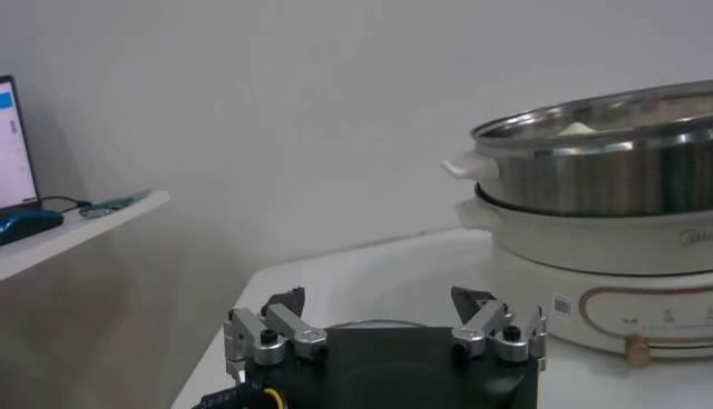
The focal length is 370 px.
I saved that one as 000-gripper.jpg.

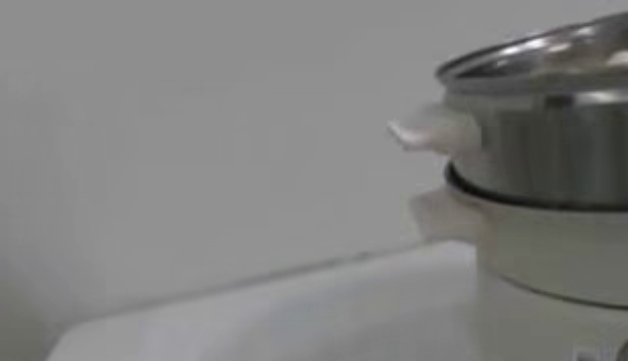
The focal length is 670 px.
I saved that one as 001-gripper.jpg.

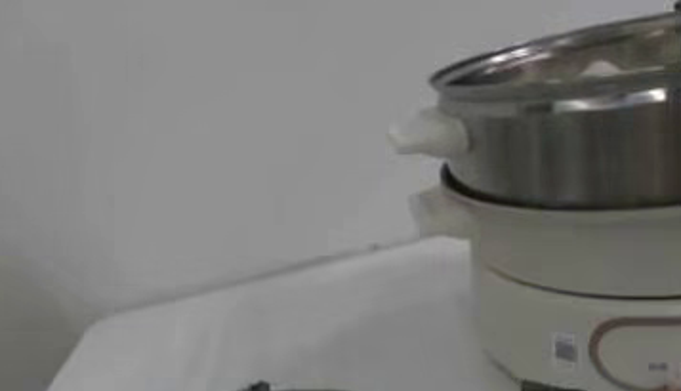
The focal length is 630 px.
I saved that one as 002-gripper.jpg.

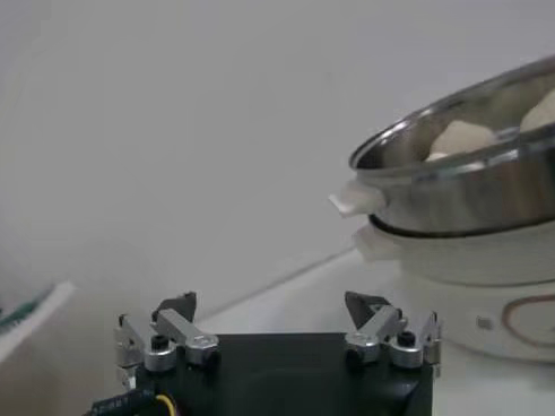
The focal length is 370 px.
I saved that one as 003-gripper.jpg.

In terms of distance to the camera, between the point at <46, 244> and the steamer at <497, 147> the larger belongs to the point at <46, 244>.
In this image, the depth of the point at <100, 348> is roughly 76 cm.
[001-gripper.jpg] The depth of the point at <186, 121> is 73 cm.
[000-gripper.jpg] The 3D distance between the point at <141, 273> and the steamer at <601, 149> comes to 85 cm.
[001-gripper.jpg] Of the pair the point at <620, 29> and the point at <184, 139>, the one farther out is the point at <184, 139>.
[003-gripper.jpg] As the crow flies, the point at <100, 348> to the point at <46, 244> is 25 cm.
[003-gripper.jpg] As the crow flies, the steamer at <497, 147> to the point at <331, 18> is 47 cm.
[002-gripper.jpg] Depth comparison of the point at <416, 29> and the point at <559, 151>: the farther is the point at <416, 29>.
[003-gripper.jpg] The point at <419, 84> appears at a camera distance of 69 cm.
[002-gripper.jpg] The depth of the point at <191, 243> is 76 cm.
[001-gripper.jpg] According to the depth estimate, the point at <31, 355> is 77 cm from the camera.
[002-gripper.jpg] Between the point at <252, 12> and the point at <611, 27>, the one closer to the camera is the point at <611, 27>.
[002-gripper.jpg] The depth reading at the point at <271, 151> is 74 cm.
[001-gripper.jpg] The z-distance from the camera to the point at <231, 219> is 76 cm.
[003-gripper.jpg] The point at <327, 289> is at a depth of 65 cm.
